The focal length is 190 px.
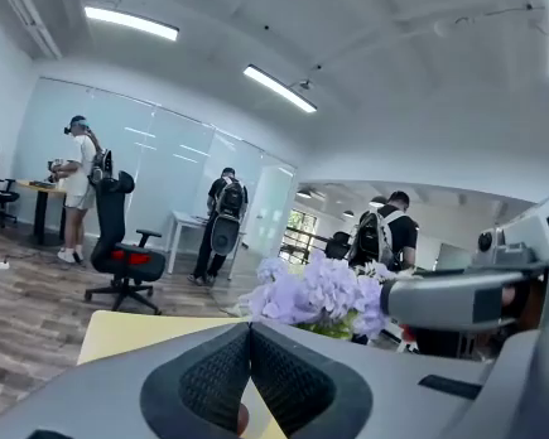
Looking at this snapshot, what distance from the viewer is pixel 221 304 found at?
2138mm

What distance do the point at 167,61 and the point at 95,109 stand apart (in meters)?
1.634

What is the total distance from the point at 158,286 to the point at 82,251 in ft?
4.527

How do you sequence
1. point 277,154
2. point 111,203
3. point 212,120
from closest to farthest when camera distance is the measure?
point 111,203 < point 212,120 < point 277,154

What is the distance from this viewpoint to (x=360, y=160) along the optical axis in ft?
12.510

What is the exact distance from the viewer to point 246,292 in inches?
108.28

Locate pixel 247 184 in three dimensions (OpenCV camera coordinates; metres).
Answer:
(-0.581, -0.780, 4.190)

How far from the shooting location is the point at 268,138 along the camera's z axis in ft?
14.068

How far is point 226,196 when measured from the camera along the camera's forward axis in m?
2.319

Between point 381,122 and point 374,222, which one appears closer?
point 374,222

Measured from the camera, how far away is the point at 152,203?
10.102 feet

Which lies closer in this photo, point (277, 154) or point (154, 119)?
point (154, 119)

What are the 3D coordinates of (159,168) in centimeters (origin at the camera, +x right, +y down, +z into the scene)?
(-207.9, -97.2, 307.5)

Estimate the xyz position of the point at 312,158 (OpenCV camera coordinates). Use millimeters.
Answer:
(979, -1563, 4794)

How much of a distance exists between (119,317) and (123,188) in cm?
133.9

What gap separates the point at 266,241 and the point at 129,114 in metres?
4.068

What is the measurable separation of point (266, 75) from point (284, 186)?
2.715 m

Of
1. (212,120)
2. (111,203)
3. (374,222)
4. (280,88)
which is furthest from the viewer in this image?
(212,120)

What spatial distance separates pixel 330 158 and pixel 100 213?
4.401 metres

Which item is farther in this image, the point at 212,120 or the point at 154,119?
the point at 212,120

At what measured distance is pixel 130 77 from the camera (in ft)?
8.084

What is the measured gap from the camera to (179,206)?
3.387 m

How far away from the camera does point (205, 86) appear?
3.284 metres
